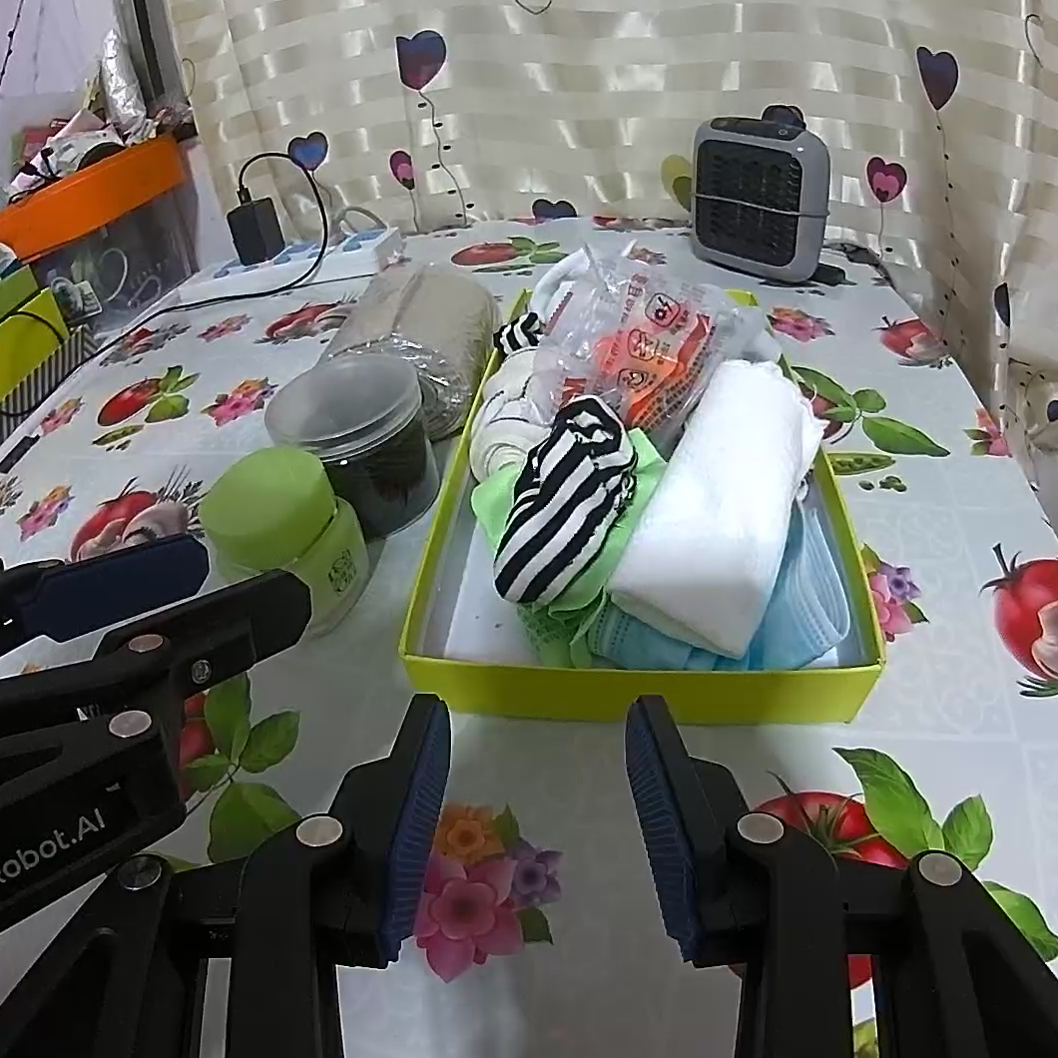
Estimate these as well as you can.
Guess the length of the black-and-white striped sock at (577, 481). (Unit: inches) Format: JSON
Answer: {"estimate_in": 3}
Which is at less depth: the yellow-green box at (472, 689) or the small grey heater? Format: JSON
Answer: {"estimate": "yellow-green box"}
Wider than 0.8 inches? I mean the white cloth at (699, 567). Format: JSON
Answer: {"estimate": true}
